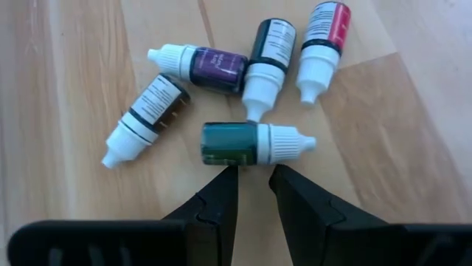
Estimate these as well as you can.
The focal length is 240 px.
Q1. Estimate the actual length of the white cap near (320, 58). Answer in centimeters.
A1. A ruler laid along the white cap near (320, 58) would read about 2.6 cm.

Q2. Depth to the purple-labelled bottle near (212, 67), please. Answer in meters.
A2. From the viewpoint of this photo, the purple-labelled bottle near (212, 67) is 0.104 m away.

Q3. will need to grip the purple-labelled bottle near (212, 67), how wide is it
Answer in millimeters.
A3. The true width of the purple-labelled bottle near (212, 67) is 16 mm.

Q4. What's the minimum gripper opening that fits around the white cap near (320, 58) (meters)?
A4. The width of the white cap near (320, 58) is 0.015 m.

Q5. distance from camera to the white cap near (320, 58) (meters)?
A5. The white cap near (320, 58) sits 0.102 m from the camera.

